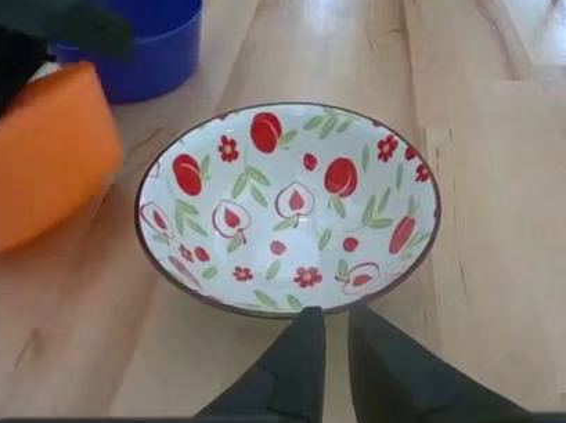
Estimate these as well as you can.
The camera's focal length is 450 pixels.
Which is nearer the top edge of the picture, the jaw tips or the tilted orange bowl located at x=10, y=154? the tilted orange bowl located at x=10, y=154
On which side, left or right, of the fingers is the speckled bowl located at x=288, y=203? left
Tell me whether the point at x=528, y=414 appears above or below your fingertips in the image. below
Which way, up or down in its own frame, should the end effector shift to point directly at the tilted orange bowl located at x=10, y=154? up
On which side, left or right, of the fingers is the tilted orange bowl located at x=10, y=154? left
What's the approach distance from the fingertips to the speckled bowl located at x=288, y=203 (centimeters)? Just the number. 12.9
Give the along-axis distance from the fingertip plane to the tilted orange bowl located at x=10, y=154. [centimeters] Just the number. 8.9
